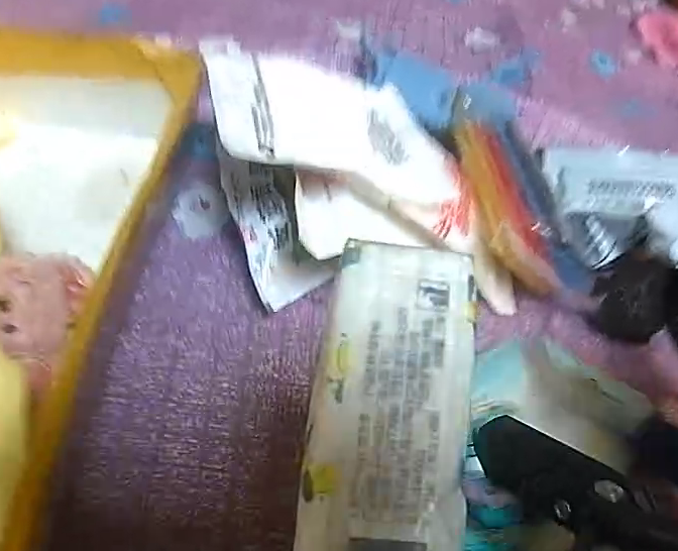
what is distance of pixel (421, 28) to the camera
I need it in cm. Around 36.6 cm.
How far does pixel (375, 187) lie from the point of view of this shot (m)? It's roughly 0.197 m from the lens.
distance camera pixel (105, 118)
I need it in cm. Depth: 23.0 cm.
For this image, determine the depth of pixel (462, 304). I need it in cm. Approximately 10.2 cm.
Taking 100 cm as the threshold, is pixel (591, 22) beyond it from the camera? No.
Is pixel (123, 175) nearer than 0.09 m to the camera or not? No.
